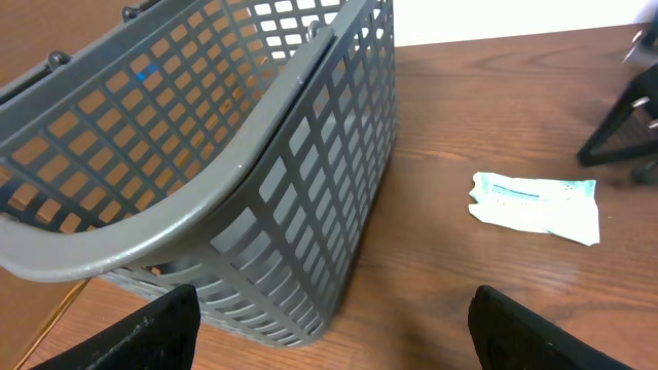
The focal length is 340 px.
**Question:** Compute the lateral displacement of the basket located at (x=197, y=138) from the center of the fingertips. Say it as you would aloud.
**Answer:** left by nineteen centimetres

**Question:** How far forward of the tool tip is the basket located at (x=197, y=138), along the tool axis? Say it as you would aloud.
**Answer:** thirty-seven centimetres

